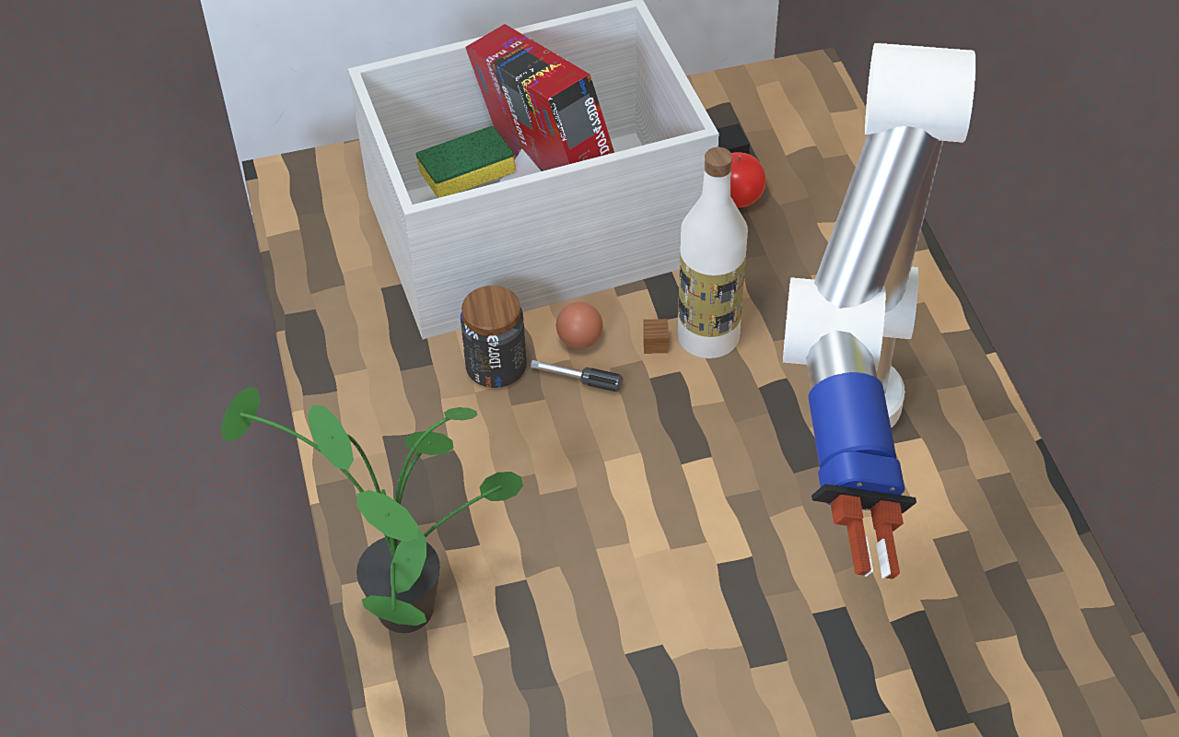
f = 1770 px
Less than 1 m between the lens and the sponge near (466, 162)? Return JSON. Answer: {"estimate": false}
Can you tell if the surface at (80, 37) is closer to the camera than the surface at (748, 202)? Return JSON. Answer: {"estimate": false}
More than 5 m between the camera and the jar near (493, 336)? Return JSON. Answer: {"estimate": false}
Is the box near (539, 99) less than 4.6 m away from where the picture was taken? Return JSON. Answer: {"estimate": true}
